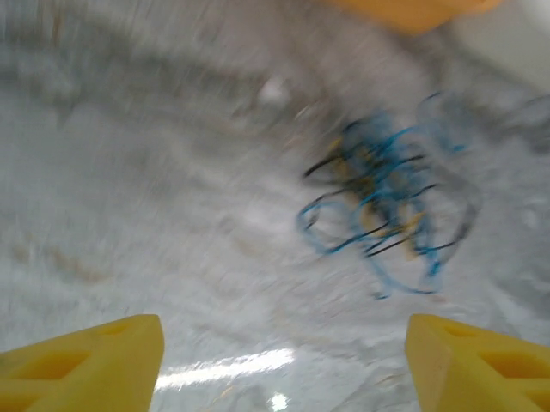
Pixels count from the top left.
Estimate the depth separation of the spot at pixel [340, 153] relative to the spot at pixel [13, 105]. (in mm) approx. 99 millimetres
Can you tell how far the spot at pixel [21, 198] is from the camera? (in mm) approx. 169 millimetres
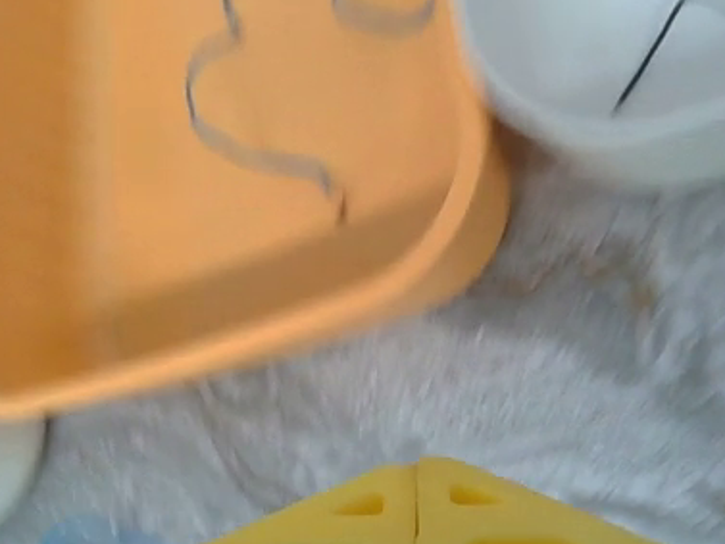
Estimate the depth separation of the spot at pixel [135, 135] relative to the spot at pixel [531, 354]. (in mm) approx. 121 millimetres
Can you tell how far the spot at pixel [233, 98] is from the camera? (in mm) approx. 363 millimetres
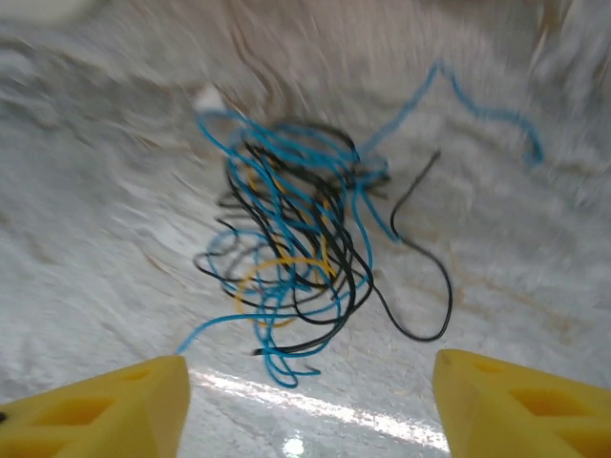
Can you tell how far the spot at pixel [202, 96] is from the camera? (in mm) approx. 243 millimetres
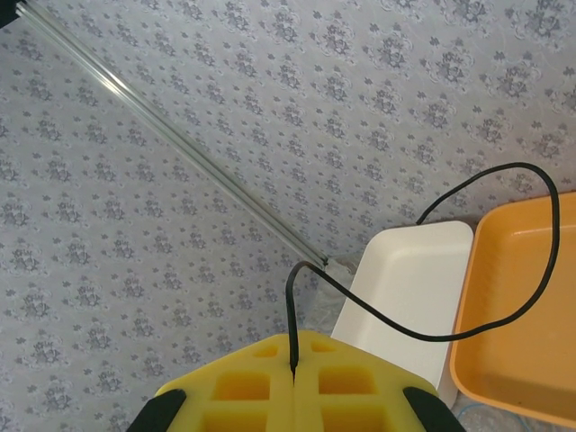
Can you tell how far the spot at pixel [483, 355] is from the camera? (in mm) approx. 559 millimetres
